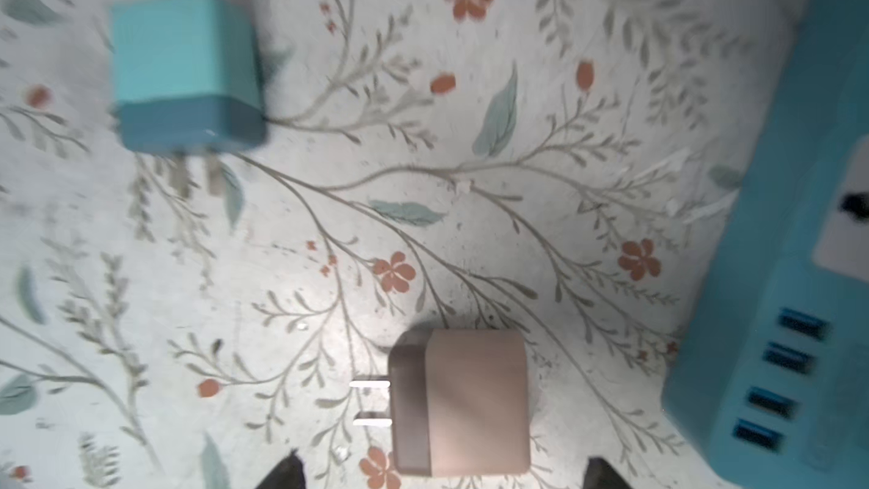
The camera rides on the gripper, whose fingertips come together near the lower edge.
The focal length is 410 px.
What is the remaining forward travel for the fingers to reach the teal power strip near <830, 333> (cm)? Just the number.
2.6
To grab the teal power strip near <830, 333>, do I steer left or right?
right
